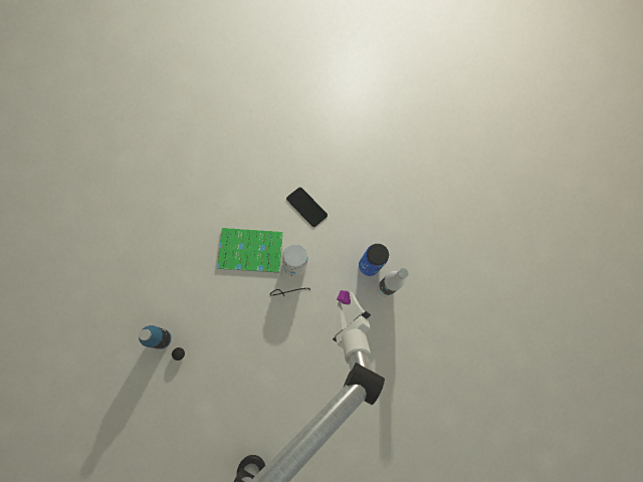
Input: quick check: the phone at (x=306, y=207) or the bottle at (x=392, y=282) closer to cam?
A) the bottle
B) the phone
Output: A)
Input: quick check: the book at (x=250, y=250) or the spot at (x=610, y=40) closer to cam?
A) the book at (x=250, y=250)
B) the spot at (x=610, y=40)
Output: A)
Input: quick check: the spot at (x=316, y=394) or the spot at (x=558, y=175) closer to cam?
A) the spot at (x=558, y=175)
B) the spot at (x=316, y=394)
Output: B)
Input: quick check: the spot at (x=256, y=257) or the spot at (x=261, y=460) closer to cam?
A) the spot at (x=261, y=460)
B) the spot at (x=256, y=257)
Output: A)
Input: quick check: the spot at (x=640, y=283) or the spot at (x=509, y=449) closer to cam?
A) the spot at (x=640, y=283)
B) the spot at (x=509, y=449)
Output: B)
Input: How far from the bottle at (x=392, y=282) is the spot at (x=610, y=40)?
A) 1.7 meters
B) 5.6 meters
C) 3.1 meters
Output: A)
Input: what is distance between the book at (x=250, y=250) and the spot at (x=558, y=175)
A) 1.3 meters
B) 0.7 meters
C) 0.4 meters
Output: A)
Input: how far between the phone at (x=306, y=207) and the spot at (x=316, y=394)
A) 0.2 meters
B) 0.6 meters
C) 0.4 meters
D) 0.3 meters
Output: B)
